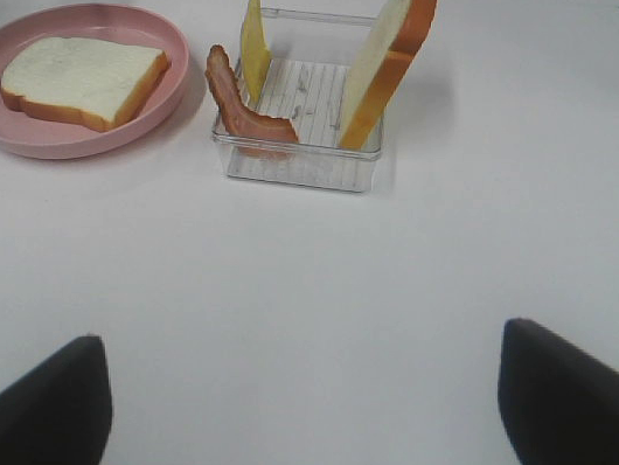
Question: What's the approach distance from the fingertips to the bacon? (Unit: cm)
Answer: Around 36.2 centimeters

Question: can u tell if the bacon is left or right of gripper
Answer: Left

